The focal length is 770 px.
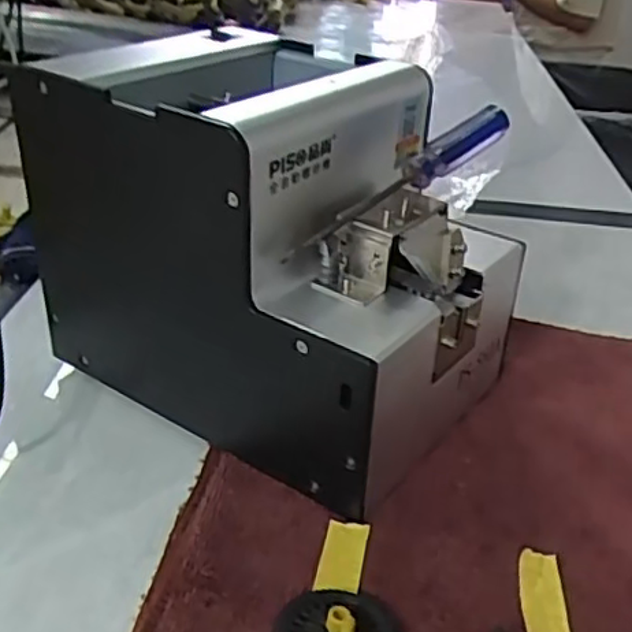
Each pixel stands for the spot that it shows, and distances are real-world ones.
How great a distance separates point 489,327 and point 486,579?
0.121 m

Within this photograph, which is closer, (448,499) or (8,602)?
(8,602)

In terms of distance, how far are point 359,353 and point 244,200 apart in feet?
0.213

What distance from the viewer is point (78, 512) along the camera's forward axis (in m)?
0.305

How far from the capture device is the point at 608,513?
0.300 metres

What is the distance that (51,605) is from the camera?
26.8cm

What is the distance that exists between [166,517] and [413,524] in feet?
0.316

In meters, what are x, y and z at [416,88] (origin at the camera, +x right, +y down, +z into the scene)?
(0.043, -0.098, 0.333)

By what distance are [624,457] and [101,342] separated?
241 mm

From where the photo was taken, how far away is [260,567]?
0.271m

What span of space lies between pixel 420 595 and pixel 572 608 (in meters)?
0.053

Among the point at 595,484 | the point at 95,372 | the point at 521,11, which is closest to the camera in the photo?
the point at 595,484

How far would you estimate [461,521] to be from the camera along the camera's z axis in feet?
0.974

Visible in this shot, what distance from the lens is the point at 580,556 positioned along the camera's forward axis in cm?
28.4

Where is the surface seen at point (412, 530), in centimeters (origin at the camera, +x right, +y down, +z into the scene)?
(3.7, 8.2, 29.2)

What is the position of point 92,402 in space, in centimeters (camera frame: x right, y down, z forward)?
(-10.2, 4.0, 35.5)

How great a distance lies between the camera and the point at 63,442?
0.337m

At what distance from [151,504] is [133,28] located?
0.764m

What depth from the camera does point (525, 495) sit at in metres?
0.308

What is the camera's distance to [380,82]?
1.038 ft

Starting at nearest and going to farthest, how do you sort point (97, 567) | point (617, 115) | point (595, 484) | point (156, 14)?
point (97, 567)
point (595, 484)
point (156, 14)
point (617, 115)

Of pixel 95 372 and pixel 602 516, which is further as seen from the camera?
pixel 95 372

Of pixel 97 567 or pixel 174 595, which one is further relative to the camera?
pixel 97 567
